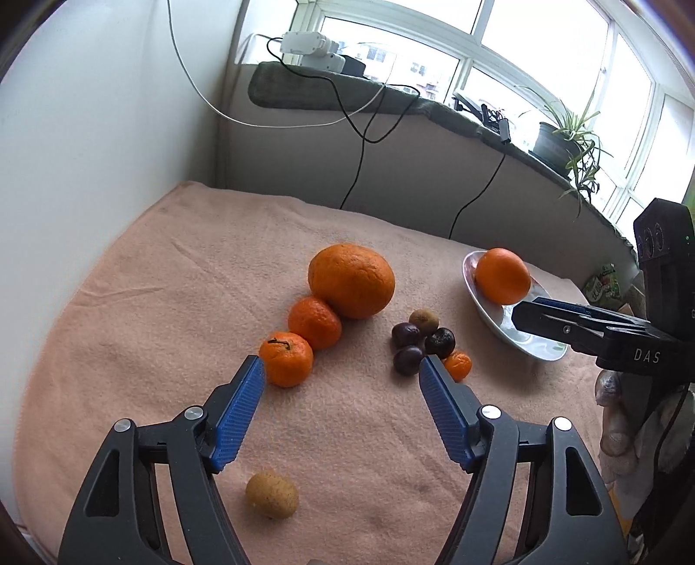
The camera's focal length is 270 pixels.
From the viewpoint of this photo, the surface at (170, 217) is 265 mm away.
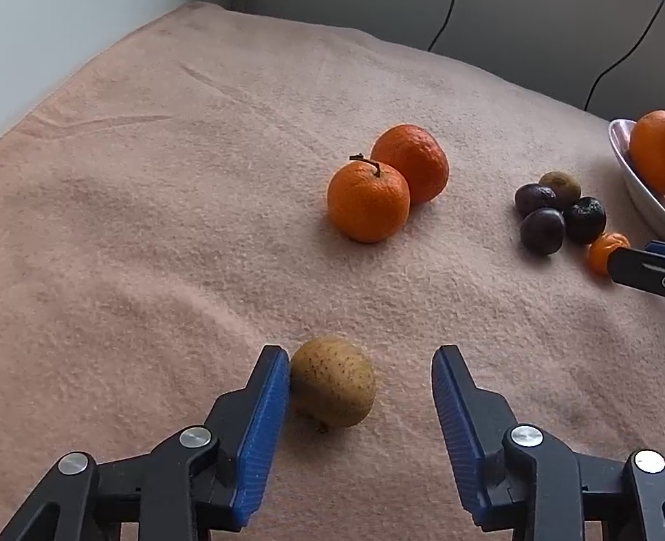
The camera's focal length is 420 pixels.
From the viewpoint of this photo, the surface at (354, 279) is 172 mm away.
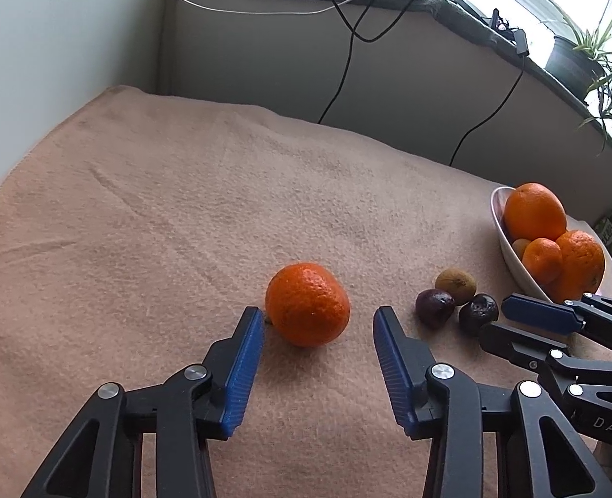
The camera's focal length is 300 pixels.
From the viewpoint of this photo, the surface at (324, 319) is 130 mm away.
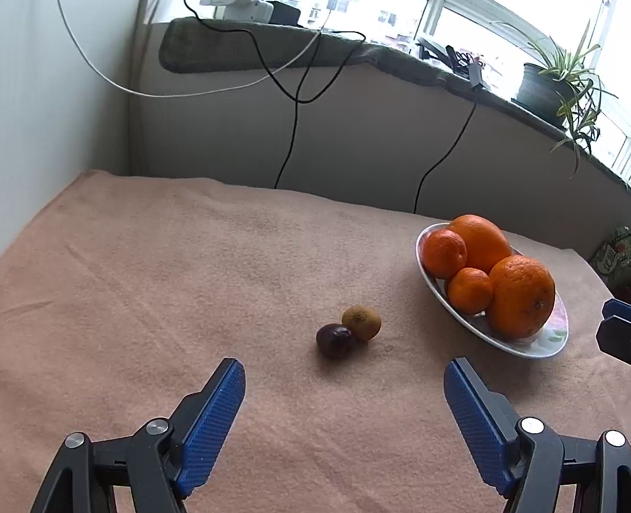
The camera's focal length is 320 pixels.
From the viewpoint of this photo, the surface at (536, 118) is 447 mm away.
